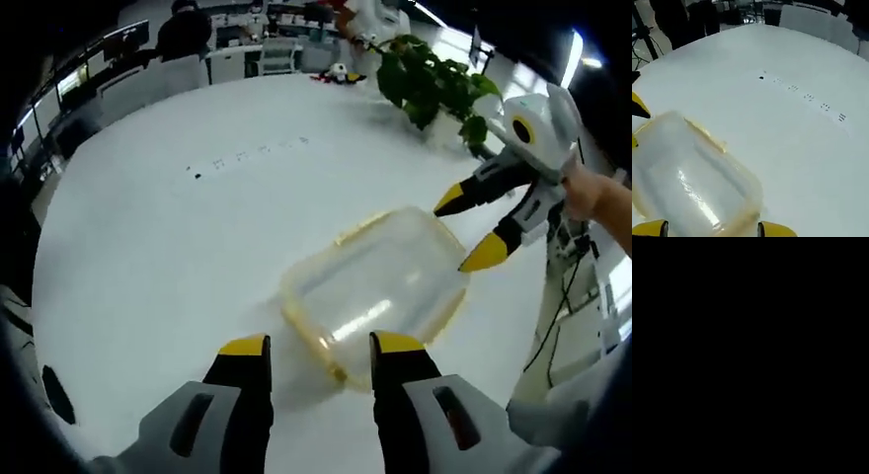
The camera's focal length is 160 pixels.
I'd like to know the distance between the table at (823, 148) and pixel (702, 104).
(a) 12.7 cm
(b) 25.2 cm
b
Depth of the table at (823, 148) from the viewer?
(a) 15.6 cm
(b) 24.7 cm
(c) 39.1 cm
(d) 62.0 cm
b
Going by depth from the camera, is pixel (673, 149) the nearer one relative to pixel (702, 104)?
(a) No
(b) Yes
b
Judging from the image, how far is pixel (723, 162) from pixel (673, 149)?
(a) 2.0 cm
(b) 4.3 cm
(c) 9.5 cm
c
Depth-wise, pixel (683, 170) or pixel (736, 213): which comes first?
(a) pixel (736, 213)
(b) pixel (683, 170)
a
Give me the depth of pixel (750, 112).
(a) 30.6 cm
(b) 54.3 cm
a
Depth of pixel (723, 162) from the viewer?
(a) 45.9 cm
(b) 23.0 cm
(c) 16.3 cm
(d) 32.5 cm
b
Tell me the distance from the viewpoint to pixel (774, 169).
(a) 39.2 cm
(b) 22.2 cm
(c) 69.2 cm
b
